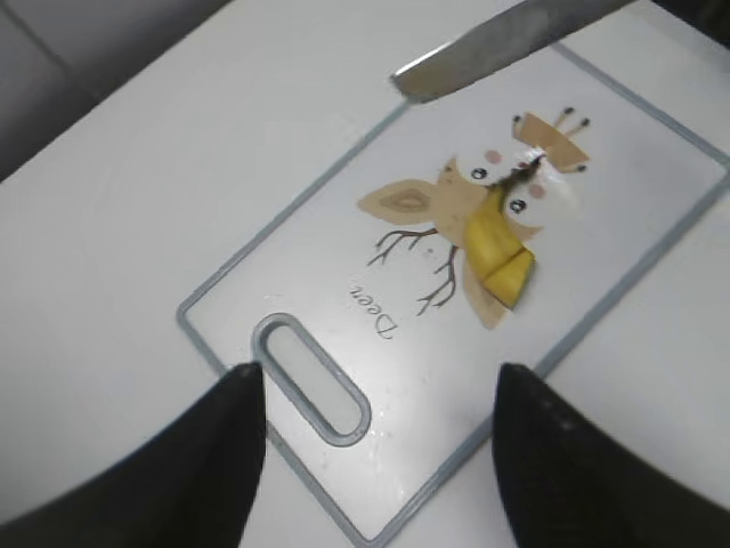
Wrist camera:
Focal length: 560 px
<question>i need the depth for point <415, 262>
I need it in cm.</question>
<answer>40.6 cm</answer>
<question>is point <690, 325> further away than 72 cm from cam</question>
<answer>no</answer>
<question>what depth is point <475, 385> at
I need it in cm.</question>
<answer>37.6 cm</answer>
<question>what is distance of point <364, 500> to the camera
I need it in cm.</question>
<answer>36.6 cm</answer>
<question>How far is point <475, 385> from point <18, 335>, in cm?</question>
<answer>35.3 cm</answer>
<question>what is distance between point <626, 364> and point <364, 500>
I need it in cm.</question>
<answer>19.3 cm</answer>
